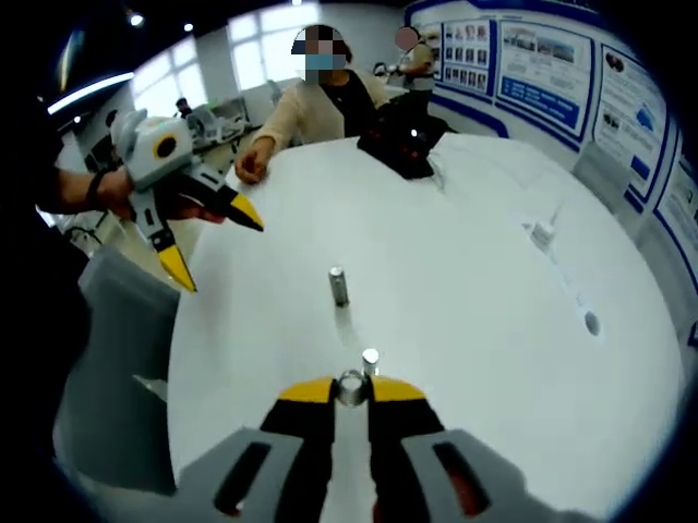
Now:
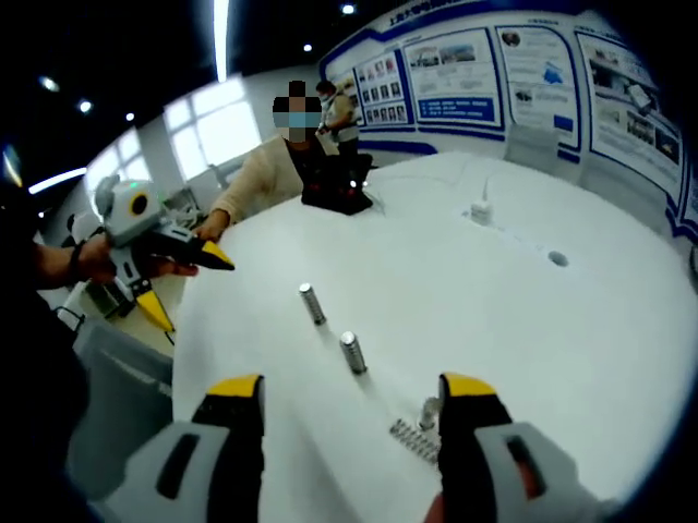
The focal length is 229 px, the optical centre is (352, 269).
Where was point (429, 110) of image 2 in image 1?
[511, 90]
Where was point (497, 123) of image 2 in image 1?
[577, 132]
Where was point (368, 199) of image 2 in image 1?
[430, 168]
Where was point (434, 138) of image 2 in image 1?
[509, 119]
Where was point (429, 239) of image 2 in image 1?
[483, 243]
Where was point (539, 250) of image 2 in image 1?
[580, 304]
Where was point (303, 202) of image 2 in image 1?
[359, 146]
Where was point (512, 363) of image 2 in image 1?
[506, 420]
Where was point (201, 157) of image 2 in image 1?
[261, 71]
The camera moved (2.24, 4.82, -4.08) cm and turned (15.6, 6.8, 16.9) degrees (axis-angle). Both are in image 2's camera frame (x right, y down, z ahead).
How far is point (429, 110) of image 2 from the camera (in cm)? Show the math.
In image 1: (511, 90)
Lens distortion: too large to triangulate
Estimated depth ≈ 204.3 cm
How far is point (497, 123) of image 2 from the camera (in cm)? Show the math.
In image 1: (577, 132)
Lens distortion: too large to triangulate
Estimated depth ≈ 145.1 cm
